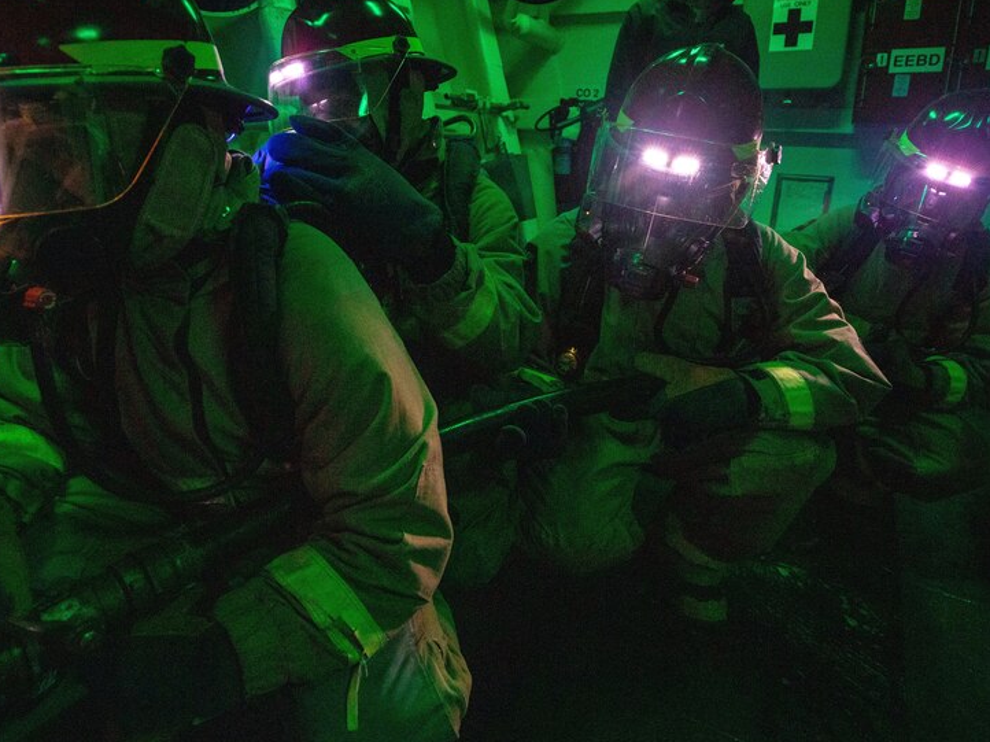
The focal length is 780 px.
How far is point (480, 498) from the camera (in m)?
1.327
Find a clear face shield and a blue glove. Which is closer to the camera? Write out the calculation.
Clear face shield: at (28, 140), depth ≈ 74.9 cm
Blue glove: at (357, 198), depth ≈ 105.8 cm
Comparison: 74.9 < 105.8
Closer: clear face shield
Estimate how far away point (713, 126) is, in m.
1.338
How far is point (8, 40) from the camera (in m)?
0.759
